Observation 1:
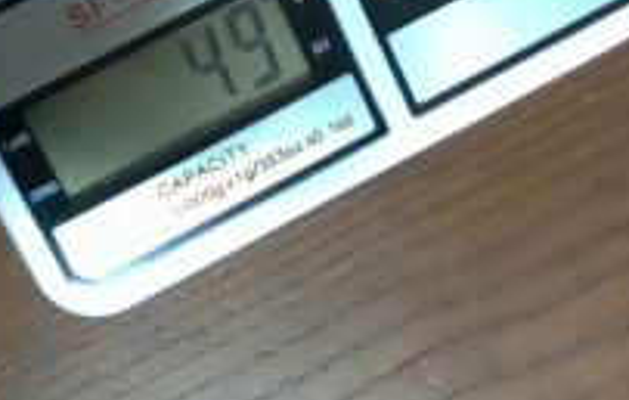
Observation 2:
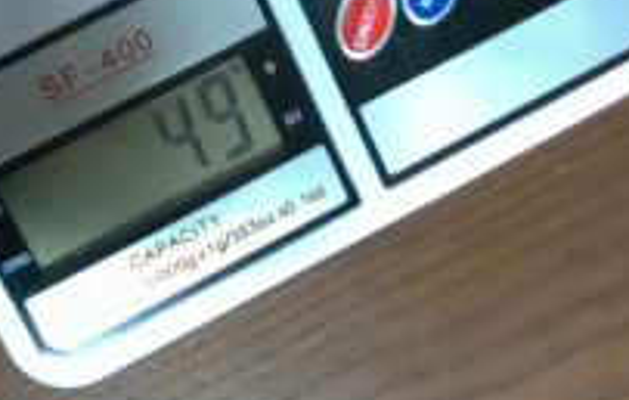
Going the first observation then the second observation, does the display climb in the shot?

no

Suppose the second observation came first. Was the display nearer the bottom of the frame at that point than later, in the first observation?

yes

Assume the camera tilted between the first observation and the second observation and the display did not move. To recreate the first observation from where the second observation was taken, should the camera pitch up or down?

down

